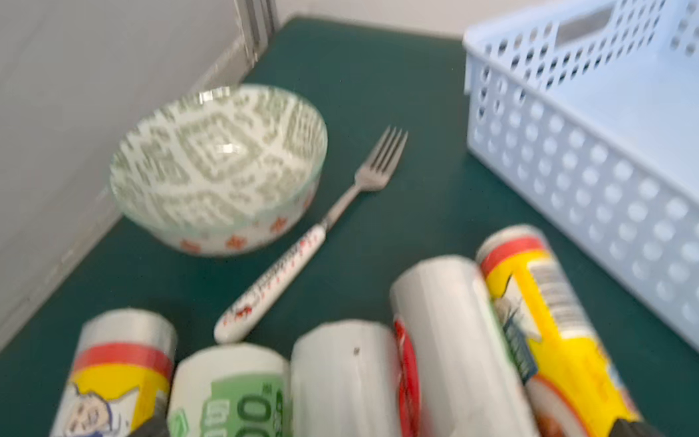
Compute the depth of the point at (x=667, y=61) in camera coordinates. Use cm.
37.8cm
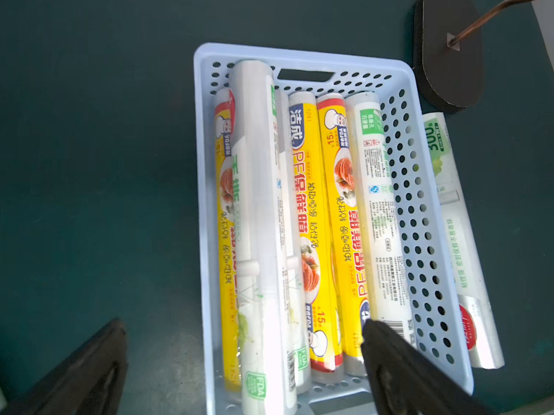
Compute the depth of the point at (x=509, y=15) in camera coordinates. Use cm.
51.1cm
